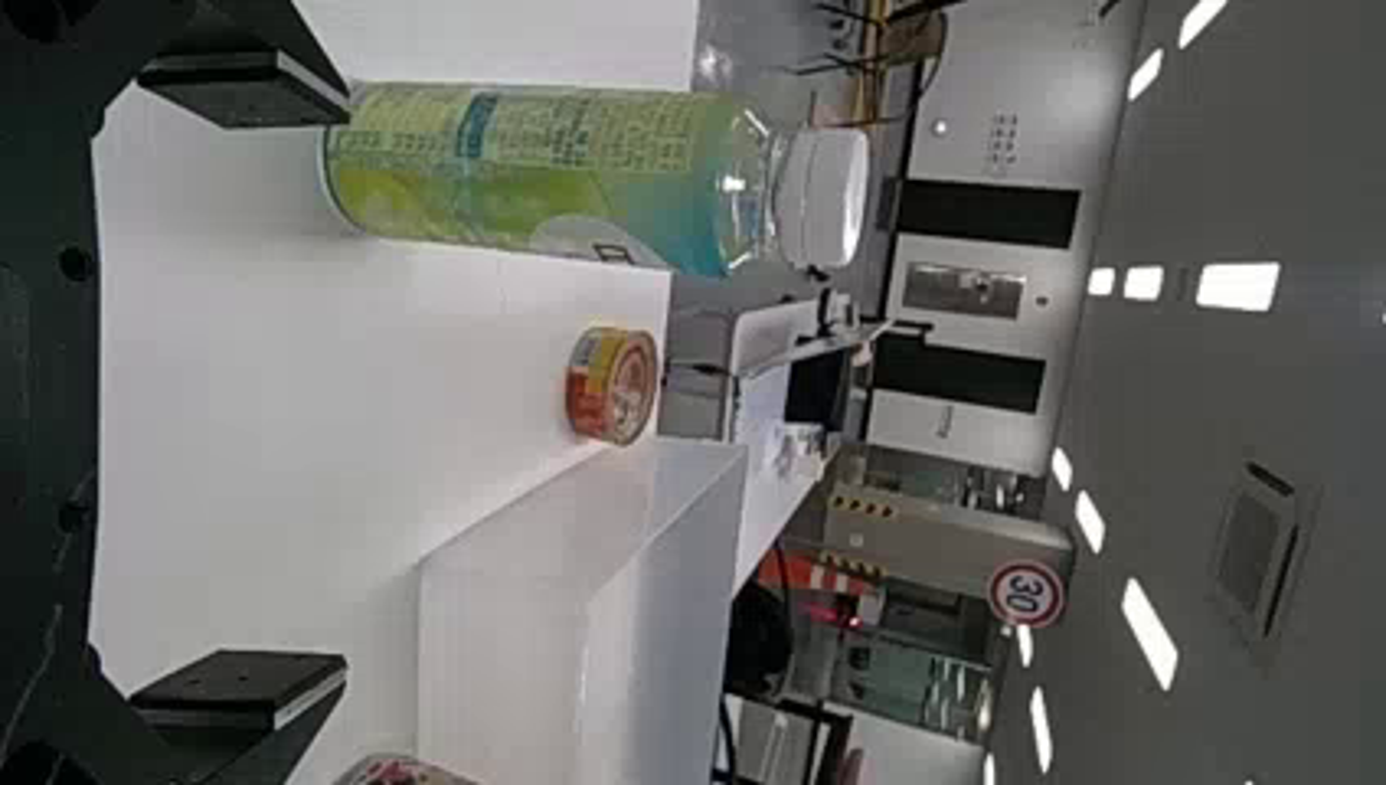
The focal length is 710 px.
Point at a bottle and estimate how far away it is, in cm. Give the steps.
Location: (603, 174)
Edge pixels: (584, 257), (604, 88)
Span in the image = √((604 − 584)² + (257 − 88)²) = 170 px
True span ≈ 5.2 cm
Depth = focal length × true span ÷ span in the image = 710 × 5.2 ÷ 170 = 21.7 cm
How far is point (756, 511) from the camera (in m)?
1.503
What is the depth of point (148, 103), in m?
0.194
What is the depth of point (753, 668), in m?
1.848
